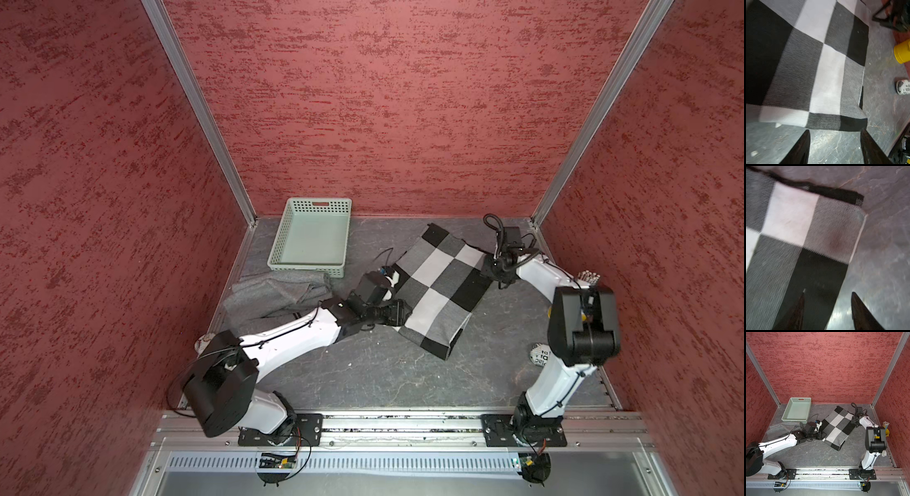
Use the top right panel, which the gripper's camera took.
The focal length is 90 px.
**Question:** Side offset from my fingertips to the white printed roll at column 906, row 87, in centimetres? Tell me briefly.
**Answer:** Best guess: 29.8 cm right.

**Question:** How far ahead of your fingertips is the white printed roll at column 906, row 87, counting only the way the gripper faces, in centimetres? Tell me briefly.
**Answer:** About 27.1 cm along the axis.

